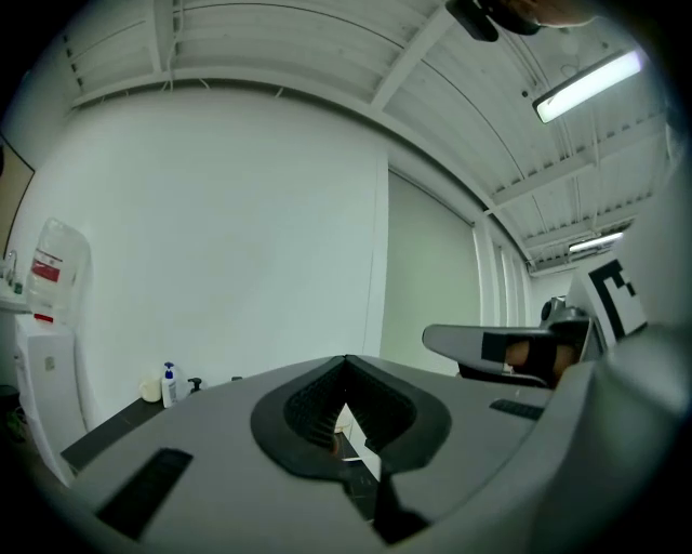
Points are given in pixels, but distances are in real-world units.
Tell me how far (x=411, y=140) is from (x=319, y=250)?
1.332 meters

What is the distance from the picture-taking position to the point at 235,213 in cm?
60.8

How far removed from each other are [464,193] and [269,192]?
2.068 m

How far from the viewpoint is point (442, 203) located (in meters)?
1.579

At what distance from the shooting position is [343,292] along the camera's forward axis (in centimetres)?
73.3

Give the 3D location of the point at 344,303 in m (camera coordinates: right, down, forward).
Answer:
(-0.005, 0.120, 0.726)

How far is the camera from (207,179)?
571mm

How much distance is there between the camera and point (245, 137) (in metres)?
0.678

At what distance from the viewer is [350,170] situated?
907 mm

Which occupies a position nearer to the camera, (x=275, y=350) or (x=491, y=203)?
(x=275, y=350)

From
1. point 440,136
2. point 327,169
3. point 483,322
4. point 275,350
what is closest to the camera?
point 275,350

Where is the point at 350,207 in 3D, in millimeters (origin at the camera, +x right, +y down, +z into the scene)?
(29, -379, 844)

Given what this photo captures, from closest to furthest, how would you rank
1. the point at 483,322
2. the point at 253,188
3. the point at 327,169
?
the point at 253,188 < the point at 327,169 < the point at 483,322

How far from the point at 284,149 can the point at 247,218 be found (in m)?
0.493

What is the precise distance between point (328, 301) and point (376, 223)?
0.519m

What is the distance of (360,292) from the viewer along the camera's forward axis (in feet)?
2.514

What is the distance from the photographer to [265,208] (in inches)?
26.18

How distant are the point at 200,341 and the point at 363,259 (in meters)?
0.795

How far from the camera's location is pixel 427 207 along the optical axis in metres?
1.436

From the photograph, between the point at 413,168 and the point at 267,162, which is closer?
the point at 267,162

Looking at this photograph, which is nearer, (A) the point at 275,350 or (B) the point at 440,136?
(A) the point at 275,350

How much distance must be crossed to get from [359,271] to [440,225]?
121.7cm

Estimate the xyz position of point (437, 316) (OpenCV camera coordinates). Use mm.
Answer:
(737, 319, 1192)
